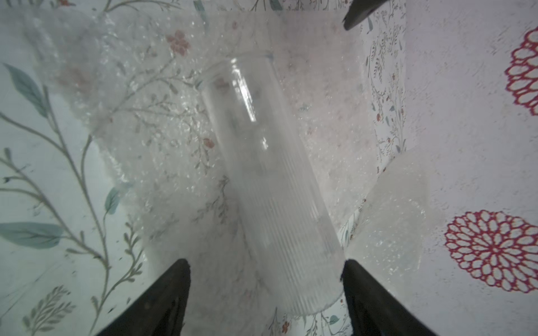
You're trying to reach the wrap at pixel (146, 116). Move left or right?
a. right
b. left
b
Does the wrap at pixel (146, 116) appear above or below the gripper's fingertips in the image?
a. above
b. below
a
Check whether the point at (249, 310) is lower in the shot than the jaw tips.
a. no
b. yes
b
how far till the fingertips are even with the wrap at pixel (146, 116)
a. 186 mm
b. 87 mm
b
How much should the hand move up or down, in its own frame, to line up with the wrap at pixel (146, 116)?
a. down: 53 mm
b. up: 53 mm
b
